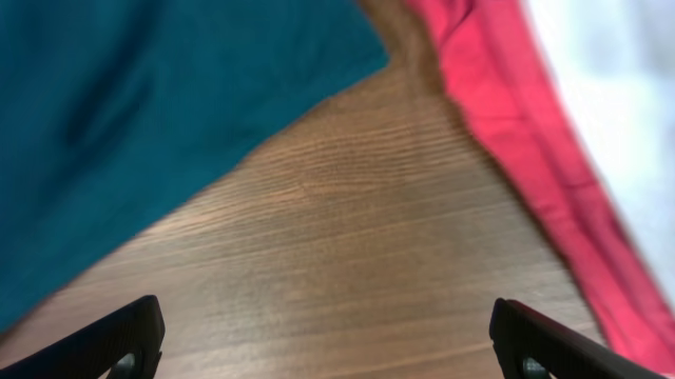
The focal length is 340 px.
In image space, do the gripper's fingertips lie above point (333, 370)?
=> yes
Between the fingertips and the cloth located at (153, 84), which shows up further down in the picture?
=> the fingertips
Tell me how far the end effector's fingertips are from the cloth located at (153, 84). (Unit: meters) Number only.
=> 0.183
